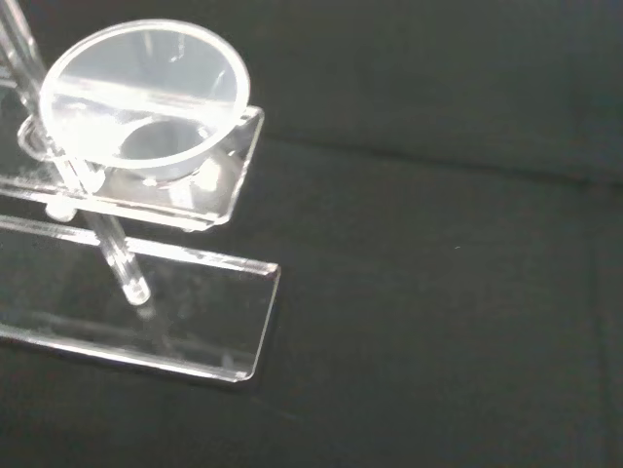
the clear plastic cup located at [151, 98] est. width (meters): 0.094
